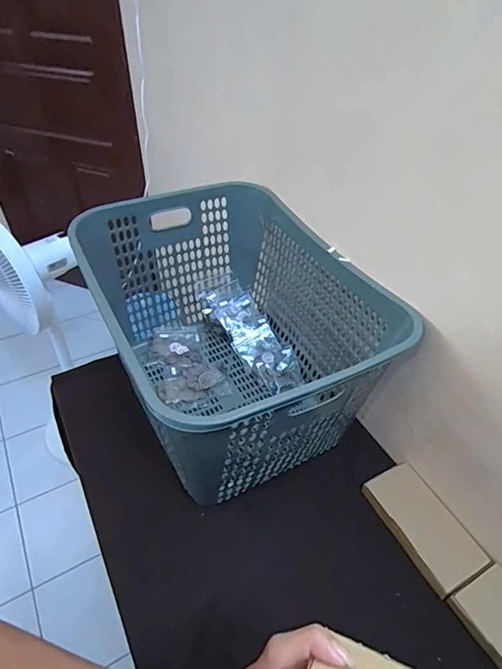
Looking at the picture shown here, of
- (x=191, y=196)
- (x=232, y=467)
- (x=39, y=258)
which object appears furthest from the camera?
(x=39, y=258)

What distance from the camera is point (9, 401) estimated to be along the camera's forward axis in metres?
1.93

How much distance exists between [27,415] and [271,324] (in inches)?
52.63

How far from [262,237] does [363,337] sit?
380 mm

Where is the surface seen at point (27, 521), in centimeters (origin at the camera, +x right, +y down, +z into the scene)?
(-79.0, 66.1, 152.2)

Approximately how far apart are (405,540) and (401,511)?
4.8cm

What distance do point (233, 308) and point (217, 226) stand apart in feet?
0.64

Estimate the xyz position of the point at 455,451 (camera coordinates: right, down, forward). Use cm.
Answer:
(35.8, 20.6, 75.5)

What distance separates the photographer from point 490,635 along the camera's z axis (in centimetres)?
61.5

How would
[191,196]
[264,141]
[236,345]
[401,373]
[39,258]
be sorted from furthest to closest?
1. [264,141]
2. [39,258]
3. [236,345]
4. [191,196]
5. [401,373]

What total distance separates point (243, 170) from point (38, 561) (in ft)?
5.18

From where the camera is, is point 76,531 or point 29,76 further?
point 29,76

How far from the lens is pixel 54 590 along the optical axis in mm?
1344

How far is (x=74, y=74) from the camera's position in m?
1.75

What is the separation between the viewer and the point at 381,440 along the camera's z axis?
2.705ft

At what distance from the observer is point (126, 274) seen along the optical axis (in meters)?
0.95

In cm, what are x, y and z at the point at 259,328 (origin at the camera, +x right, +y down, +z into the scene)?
(1.9, -1.5, 102.9)

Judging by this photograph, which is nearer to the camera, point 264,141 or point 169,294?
point 169,294

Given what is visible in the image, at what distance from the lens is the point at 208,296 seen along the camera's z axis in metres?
1.07

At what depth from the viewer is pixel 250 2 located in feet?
4.24

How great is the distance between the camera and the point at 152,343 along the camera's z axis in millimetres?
1038

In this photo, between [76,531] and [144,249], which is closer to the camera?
[144,249]

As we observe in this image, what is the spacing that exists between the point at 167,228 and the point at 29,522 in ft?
4.00
